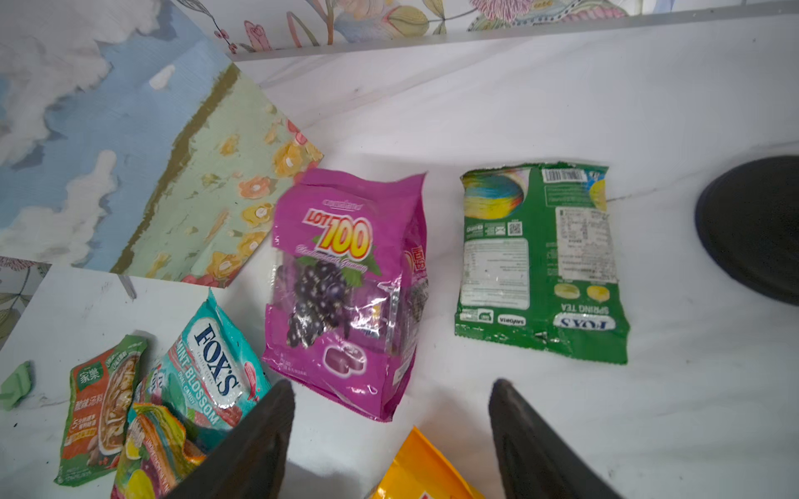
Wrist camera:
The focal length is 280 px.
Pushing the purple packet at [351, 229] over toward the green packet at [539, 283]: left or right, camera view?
right
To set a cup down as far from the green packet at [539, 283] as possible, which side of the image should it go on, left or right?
left
